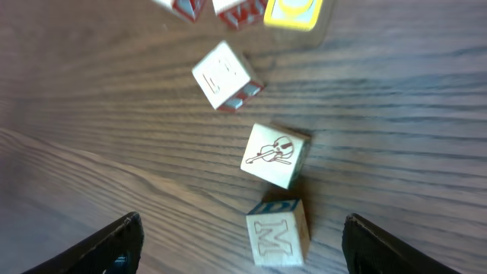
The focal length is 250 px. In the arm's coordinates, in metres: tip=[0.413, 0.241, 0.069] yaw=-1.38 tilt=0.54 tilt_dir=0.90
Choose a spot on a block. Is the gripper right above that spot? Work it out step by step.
Block: at (279, 234)
Going straight down, the gripper lands at: (283, 185)
Offset right in the picture ≈ 0.005 m
Offset up in the picture ≈ -0.020 m
Picture right, in the arm's axes = (cos(yaw), sin(yaw)) = (cos(-1.38), sin(-1.38)) = (0.190, -0.982)
Picture up, in the arm's axes = (-sin(yaw), cos(yaw)) = (0.982, 0.190)
Move = offset right · picture right + offset up · picture up = 0.005 · (0.190, -0.982) + (-0.020) · (0.982, 0.190) = (-0.019, -0.009) m
Goal = tip + move = (0.413, 0.241) + (-0.019, -0.009) = (0.394, 0.232) m
Length of the move = √((-0.019)² + (-0.009)²) = 0.021 m
Lined up (within 0.02 m)? 0.021 ≥ 0.02, so no
